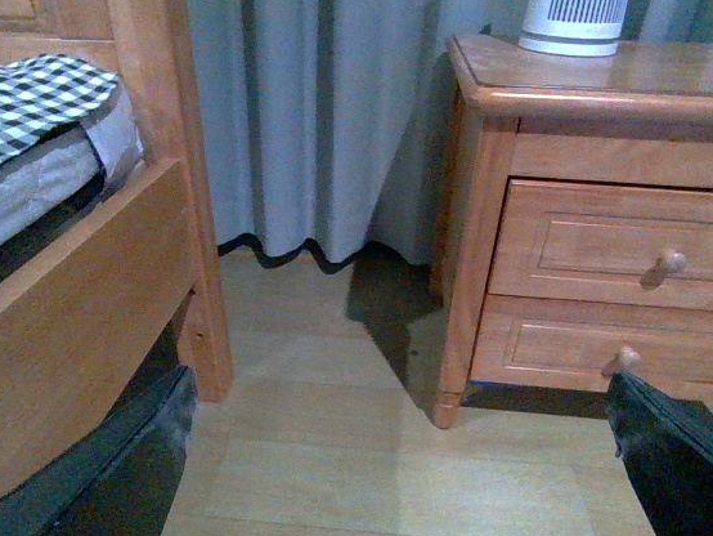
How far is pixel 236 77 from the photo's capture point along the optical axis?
946mm

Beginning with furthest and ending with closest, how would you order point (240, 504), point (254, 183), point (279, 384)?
point (254, 183), point (279, 384), point (240, 504)

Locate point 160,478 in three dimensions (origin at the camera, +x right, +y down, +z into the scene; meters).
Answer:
(-0.033, 0.035, 0.085)

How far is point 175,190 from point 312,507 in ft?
1.367

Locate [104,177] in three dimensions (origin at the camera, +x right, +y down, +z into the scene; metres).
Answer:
(-0.227, -0.082, 0.462)

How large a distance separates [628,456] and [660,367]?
2.150ft

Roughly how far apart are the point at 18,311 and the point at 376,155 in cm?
77.3

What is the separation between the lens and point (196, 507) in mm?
628

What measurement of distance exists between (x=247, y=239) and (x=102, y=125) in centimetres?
75.9

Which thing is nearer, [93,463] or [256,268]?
[93,463]

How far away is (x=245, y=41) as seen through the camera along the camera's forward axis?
2.996ft

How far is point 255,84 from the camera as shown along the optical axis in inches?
36.90

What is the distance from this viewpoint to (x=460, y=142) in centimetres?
78.6

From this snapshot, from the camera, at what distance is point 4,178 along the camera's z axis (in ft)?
1.160

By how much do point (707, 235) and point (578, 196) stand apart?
0.491 ft

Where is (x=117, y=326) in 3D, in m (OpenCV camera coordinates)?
(-0.211, 0.052, 0.449)

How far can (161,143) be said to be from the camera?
0.555 metres

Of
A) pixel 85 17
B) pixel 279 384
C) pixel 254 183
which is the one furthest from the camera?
pixel 254 183

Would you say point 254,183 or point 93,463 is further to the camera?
point 254,183

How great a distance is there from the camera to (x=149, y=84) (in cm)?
52.0

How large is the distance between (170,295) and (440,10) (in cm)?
61.9

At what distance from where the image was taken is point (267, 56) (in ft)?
2.895

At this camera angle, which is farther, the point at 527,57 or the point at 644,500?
the point at 527,57
